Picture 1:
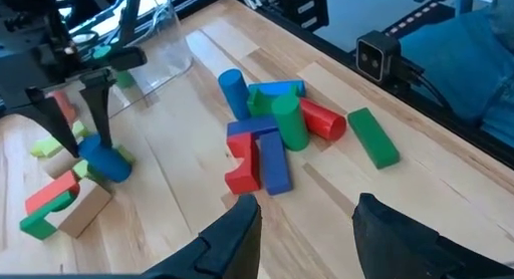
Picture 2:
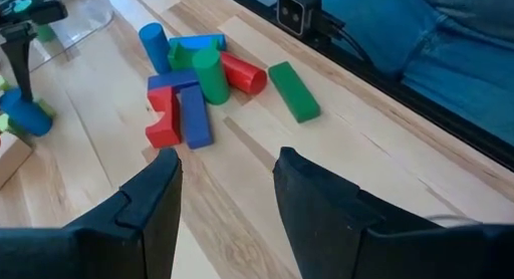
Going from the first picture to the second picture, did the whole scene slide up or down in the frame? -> up
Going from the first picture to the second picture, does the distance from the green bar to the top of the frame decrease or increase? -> decrease
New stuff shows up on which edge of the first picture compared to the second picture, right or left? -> left
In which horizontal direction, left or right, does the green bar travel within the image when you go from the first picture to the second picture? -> left
